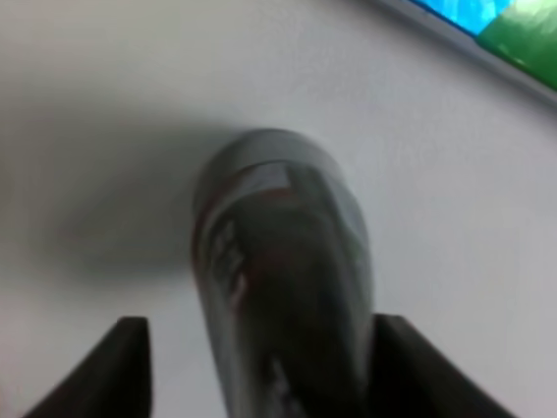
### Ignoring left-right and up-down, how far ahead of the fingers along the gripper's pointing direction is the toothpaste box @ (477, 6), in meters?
0.027

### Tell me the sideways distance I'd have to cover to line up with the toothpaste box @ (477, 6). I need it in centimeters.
4.5 to the right

